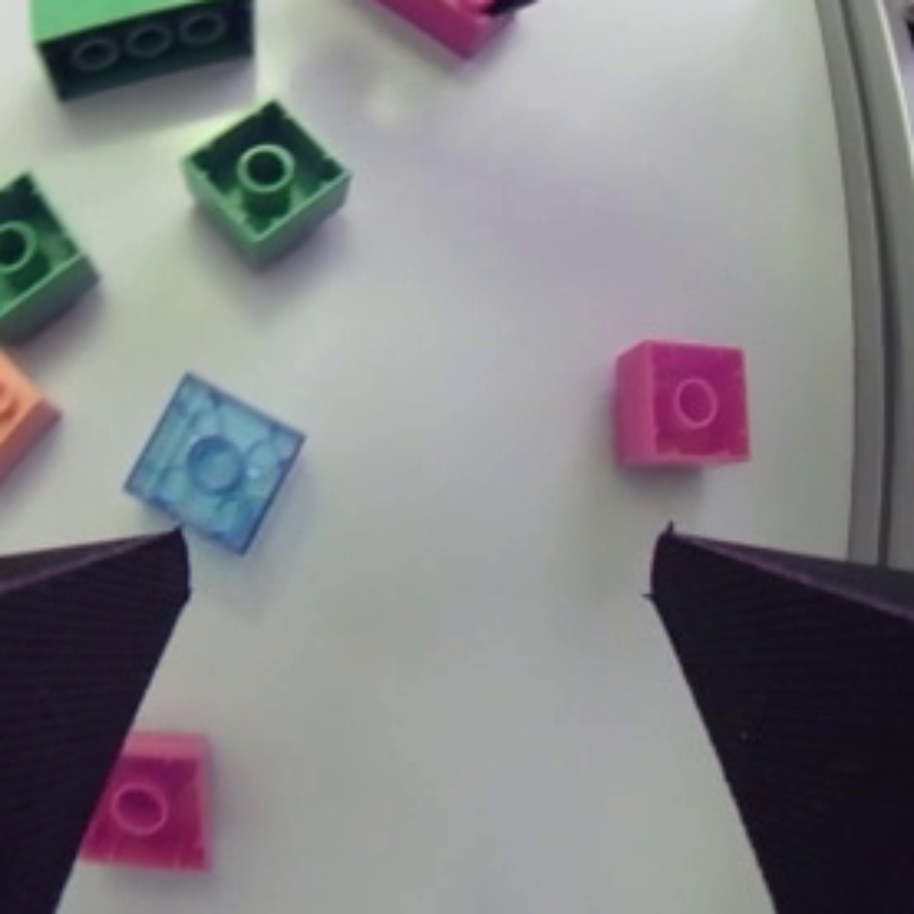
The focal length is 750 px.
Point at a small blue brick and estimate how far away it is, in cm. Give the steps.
Position in the image: (219, 457)
Opposite edges: (155, 432), (275, 496)
Apparent span = √((275 - 155)² + (496 - 432)²) = 136 px
True span ≈ 3.2 cm
Depth = focal length · true span / apparent span = 750 · 3.2 / 136 = 17.6 cm
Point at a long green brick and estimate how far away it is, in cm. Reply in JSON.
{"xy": [143, 21], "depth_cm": 18.5}
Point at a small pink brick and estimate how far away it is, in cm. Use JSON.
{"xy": [153, 823], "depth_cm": 13.9}
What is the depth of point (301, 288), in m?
0.198
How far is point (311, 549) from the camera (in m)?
0.182
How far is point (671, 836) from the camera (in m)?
0.177
